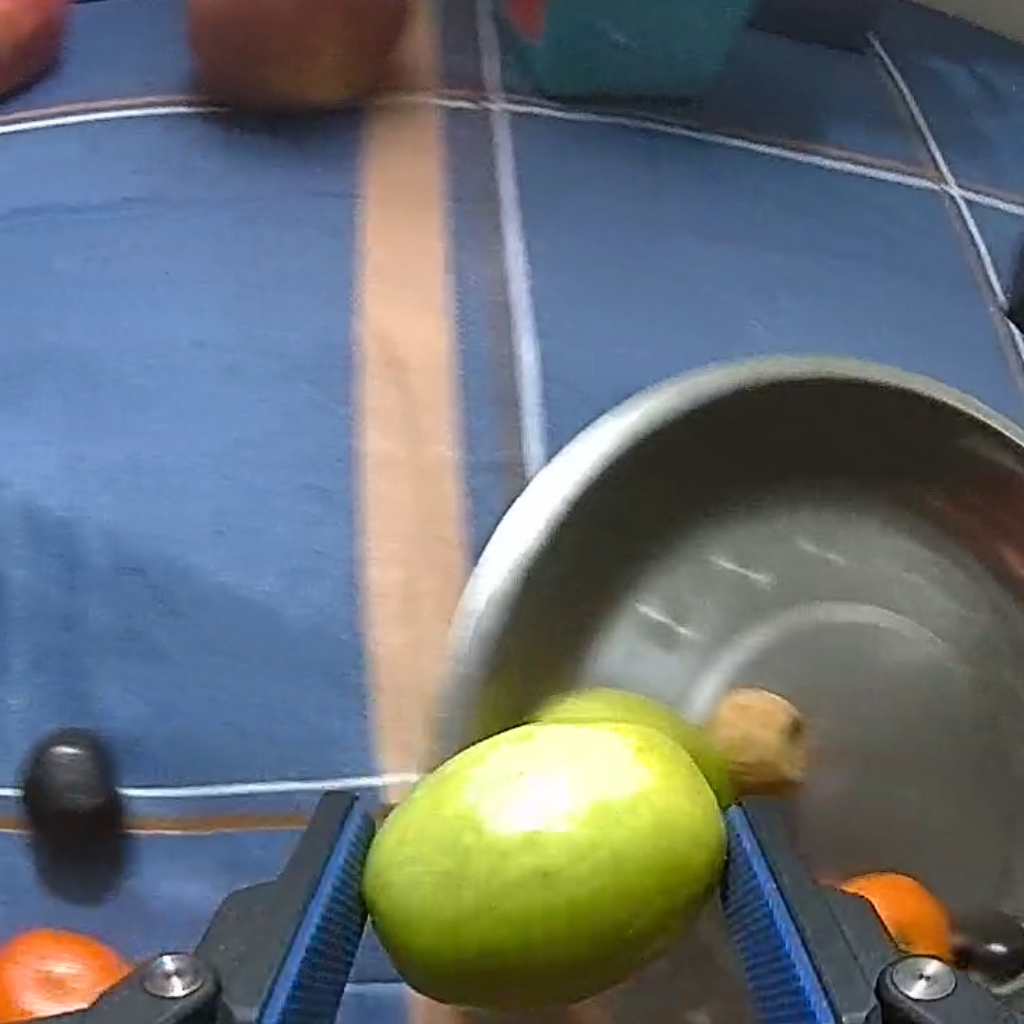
the smooth green apple grasp width: 5 centimeters
farther item, the round steel bowl vs the smooth green apple: The round steel bowl
the blue striped cloth depth (from camera): 20 centimeters
